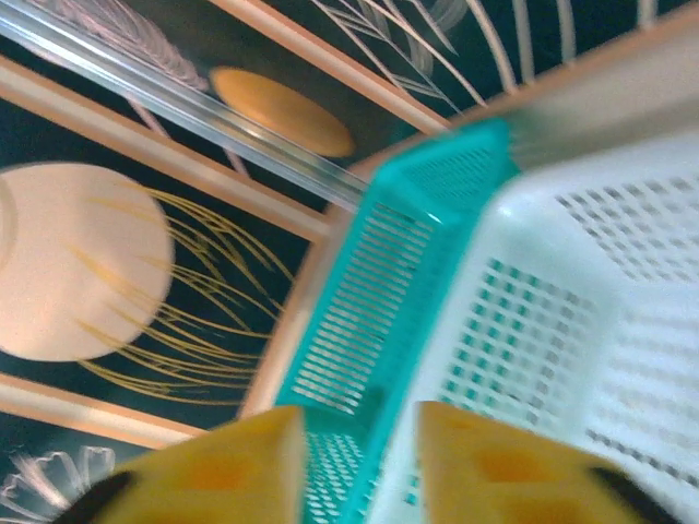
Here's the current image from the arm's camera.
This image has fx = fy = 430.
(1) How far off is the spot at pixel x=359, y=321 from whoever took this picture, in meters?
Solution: 0.524 meters
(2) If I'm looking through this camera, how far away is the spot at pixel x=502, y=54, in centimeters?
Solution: 27.4 centimeters
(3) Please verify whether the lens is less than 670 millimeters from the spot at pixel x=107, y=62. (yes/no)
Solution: Yes
